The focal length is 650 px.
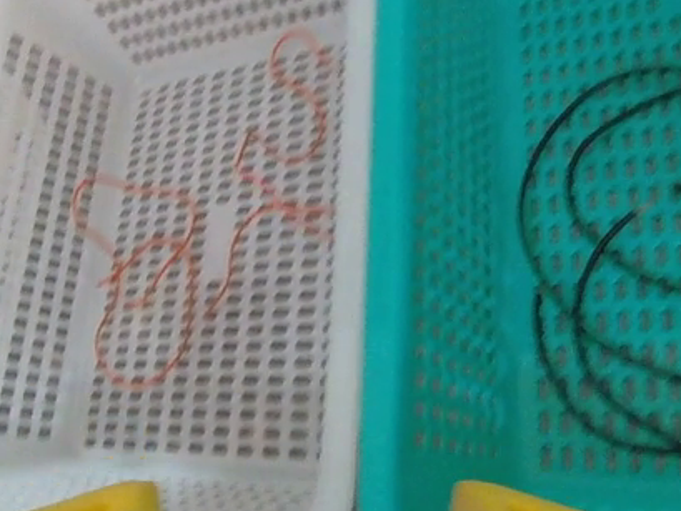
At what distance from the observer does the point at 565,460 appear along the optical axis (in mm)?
291

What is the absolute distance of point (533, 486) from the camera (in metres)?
0.289

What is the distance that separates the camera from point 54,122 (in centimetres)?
42.2

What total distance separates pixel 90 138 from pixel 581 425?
354 mm

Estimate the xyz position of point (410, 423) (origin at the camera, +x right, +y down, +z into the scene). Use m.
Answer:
(0.024, 0.059, 0.228)

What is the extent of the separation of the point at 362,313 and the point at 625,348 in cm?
13.4

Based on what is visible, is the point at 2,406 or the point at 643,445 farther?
the point at 2,406

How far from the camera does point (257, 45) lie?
43.3cm

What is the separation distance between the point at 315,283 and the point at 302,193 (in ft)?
0.189

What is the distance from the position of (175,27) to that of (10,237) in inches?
6.90

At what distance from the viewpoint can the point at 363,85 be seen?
27.0 centimetres

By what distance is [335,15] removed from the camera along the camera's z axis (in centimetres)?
40.8

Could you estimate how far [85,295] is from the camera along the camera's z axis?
41.7cm

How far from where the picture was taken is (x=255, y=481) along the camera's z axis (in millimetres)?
333

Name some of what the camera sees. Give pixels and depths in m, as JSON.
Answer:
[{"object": "teal basket", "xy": [425, 290], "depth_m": 0.254}]

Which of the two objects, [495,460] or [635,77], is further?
[635,77]

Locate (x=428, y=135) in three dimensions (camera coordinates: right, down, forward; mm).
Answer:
(36, -50, 275)

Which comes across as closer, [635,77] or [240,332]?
[635,77]
